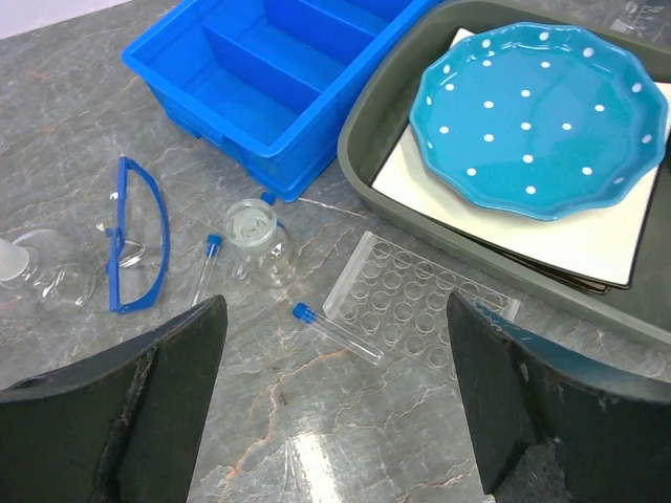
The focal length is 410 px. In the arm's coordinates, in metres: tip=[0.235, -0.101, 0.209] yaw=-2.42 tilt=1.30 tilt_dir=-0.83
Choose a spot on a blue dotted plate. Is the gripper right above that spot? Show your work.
Blue dotted plate: pixel (539, 119)
Going straight down, the gripper lands at: (362, 377)
Gap right in the image ≈ 0.159 m
Gap up in the image ≈ 0.201 m
Image right, in the arm's axes = (cos(yaw), sin(yaw)) = (cos(-2.42), sin(-2.42)) = (-0.751, -0.661)
Image up, in the arm's axes = (-sin(yaw), cos(yaw)) = (0.661, -0.751)
Move = gap right × image right + gap up × image up = 0.159 × (-0.751, -0.661) + 0.201 × (0.661, -0.751) = (0.013, -0.256) m
Target = tip + move = (0.235, -0.101) + (0.013, -0.256) = (0.248, -0.357) m
Distance to move = √(0.013² + (-0.256)²) = 0.256 m
Lined up (within 0.02 m)? 0.256 ≥ 0.02, so no
